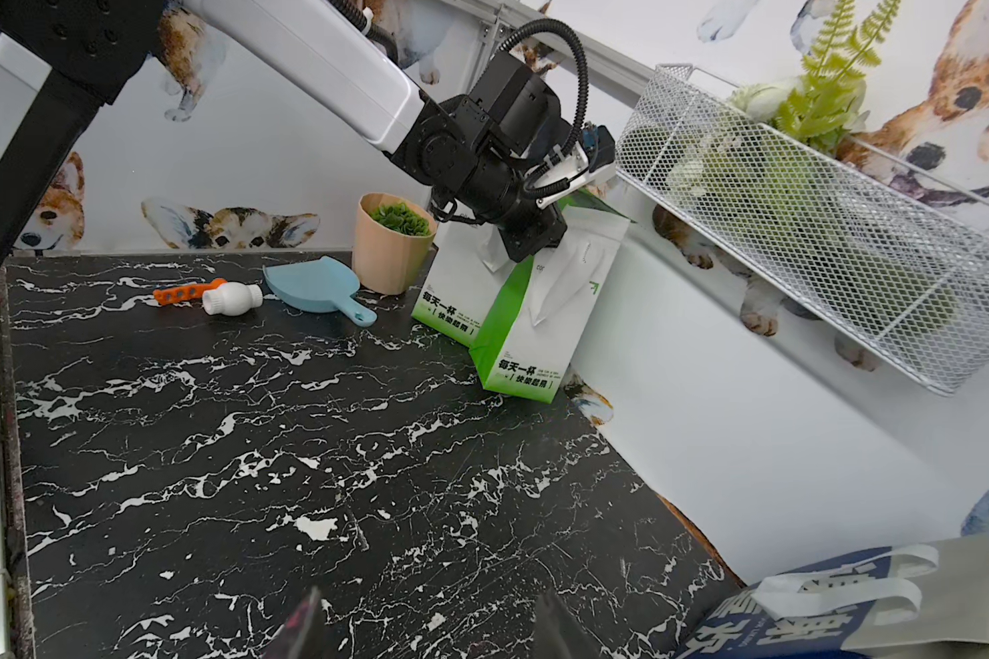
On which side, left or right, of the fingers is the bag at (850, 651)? Right.
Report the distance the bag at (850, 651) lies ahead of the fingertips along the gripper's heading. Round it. About 14 centimeters.
